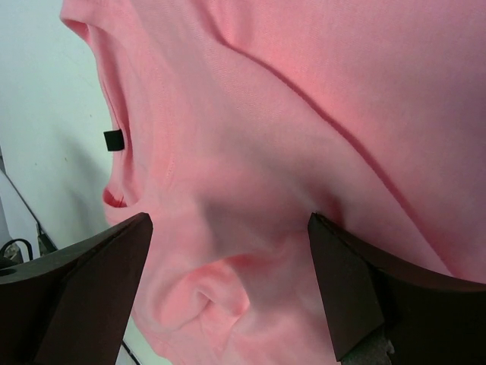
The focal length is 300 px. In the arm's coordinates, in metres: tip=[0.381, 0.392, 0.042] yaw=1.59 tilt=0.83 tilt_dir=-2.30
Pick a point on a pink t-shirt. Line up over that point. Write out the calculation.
Pink t-shirt: at (263, 114)
Where the gripper would land: (251, 209)
Offset right in the image ≈ 0.009 m
Offset up in the image ≈ 0.052 m
Image right, in the arm's axes = (cos(yaw), sin(yaw)) = (cos(1.59), sin(1.59)) = (-0.019, 1.000)
Image up, in the arm's axes = (-sin(yaw), cos(yaw)) = (-1.000, -0.019)
Move = offset right * image right + offset up * image up = 0.009 * (-0.019, 1.000) + 0.052 * (-1.000, -0.019) = (-0.052, 0.008) m
Goal = tip + move = (0.381, 0.392) + (-0.052, 0.008) = (0.329, 0.400) m
Length of the move = sqrt((-0.052)^2 + 0.008^2) = 0.053 m
Lined up already (within 0.02 m)? 0.053 >= 0.02, so no
